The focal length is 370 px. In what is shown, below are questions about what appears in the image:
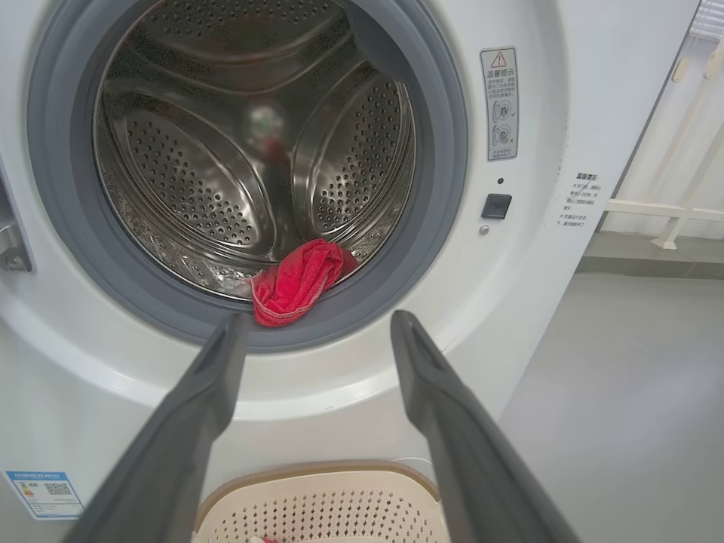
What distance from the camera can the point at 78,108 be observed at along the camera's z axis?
22.0cm

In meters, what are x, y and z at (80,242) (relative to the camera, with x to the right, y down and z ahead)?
(-0.219, -0.022, 0.259)

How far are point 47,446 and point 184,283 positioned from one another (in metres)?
0.23

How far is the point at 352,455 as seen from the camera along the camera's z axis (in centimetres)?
44.3

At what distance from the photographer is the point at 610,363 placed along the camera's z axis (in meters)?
0.93

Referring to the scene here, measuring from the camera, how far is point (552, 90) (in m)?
0.27

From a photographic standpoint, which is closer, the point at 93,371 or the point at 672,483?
the point at 93,371

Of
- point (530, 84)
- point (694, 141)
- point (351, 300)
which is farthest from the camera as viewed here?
point (694, 141)

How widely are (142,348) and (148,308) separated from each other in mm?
48

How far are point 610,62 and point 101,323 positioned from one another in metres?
0.45

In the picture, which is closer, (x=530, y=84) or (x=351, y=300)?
(x=530, y=84)

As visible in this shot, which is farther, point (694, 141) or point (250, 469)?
point (694, 141)

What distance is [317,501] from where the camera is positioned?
447 millimetres

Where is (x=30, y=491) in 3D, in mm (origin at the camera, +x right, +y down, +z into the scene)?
(-387, 261, 375)

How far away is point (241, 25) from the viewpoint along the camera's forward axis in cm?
44.6

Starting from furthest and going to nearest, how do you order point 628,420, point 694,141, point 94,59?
point 694,141
point 628,420
point 94,59

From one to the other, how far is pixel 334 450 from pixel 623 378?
76.6cm

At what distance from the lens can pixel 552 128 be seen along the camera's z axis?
0.948 ft

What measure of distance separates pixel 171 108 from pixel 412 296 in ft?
1.51

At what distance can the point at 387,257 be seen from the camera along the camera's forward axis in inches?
14.11

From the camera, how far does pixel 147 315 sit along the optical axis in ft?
1.00

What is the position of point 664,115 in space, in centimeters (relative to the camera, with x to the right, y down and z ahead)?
(101.6, -52.7, 128.6)

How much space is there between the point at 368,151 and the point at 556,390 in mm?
645
